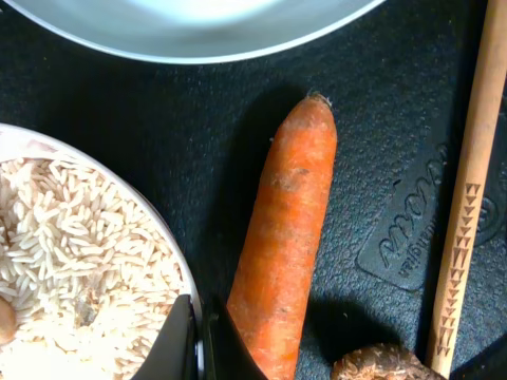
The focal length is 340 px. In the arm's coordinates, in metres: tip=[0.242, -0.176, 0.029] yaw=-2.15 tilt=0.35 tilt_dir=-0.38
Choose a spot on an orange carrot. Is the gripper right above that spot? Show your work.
Orange carrot: pixel (274, 273)
Where the gripper would land: (207, 268)
Error right in the image ≈ 0.021 m
Error up in the image ≈ 0.008 m
Image right, in the arm's axes = (cos(yaw), sin(yaw)) = (cos(-2.15), sin(-2.15)) = (-0.547, -0.837)
Image up, in the arm's axes = (-sin(yaw), cos(yaw)) = (0.837, -0.547)
Move = error right * image right + error up * image up = 0.021 * (-0.547, -0.837) + 0.008 * (0.837, -0.547) = (-0.005, -0.022) m
Goal = tip + move = (0.242, -0.176) + (-0.005, -0.022) = (0.237, -0.198) m
Distance to move = sqrt((-0.005)^2 + (-0.022)^2) = 0.023 m
Lined up (within 0.02 m)? 0.023 >= 0.02, so no
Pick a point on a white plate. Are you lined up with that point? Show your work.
White plate: pixel (156, 31)
Where the gripper would land: (207, 268)
Error right in the image ≈ -0.016 m
Error up in the image ≈ 0.084 m
Image right, in the arm's axes = (cos(yaw), sin(yaw)) = (cos(-2.15), sin(-2.15)) = (-0.547, -0.837)
Image up, in the arm's axes = (-sin(yaw), cos(yaw)) = (0.837, -0.547)
Move = error right * image right + error up * image up = -0.016 * (-0.547, -0.837) + 0.084 * (0.837, -0.547) = (0.079, -0.033) m
Goal = tip + move = (0.242, -0.176) + (0.079, -0.033) = (0.321, -0.209) m
Distance to move = sqrt(0.079^2 + (-0.033)^2) = 0.086 m
Lined up (within 0.02 m)? 0.086 >= 0.02, so no
